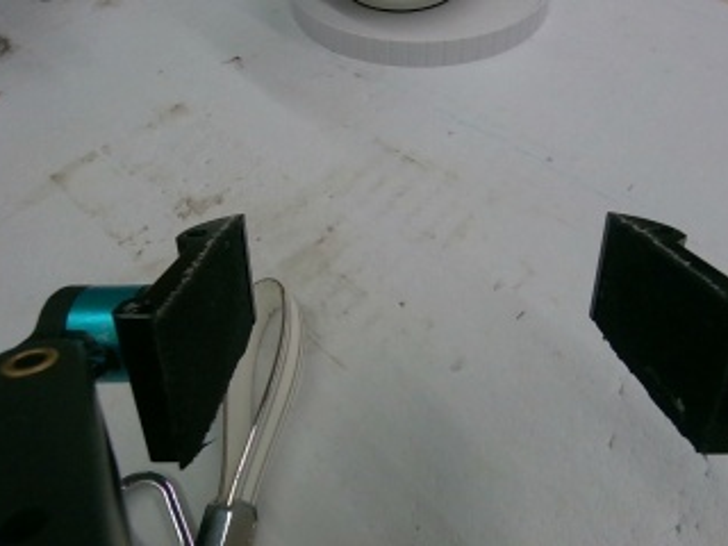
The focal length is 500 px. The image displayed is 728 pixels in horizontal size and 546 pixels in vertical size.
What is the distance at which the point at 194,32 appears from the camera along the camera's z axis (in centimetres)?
31.2

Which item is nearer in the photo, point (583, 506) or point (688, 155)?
point (583, 506)

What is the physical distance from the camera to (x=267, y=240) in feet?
0.688

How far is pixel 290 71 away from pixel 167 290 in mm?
233

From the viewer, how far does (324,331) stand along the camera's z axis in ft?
0.601

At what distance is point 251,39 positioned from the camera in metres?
0.303

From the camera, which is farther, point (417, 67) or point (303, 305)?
point (417, 67)

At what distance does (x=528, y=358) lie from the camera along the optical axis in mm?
171

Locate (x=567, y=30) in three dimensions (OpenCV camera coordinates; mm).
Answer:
(122, -146, 290)

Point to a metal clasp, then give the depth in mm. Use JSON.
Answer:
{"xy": [226, 517], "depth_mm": 142}

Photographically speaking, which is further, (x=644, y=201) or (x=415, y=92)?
(x=415, y=92)

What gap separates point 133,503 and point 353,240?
0.120 m

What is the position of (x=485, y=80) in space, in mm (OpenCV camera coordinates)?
(66, -104, 265)

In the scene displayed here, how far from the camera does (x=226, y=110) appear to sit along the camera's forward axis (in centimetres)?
26.3

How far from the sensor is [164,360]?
0.076m

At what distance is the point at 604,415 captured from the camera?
0.158 meters

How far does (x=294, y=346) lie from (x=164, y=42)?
0.770ft
